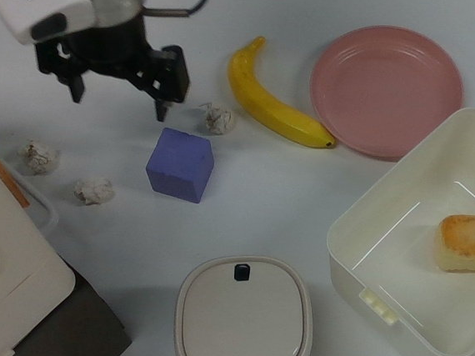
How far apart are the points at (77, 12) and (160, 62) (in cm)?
12.1
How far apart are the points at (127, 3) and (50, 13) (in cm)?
6.5
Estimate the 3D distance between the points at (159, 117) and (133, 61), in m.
0.088
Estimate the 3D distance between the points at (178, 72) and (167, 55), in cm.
2.4
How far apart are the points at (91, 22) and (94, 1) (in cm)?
2.4
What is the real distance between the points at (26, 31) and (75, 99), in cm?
19.4
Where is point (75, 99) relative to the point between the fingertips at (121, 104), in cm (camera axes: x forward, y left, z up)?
-1.2, 4.7, 0.4
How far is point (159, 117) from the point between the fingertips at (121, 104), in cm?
4.9
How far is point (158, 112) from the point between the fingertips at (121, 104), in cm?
5.1
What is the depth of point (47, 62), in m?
0.753
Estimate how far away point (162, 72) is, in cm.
73.4
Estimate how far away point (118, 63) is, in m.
0.728
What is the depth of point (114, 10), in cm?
63.7
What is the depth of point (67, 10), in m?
0.618
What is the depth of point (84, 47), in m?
0.683
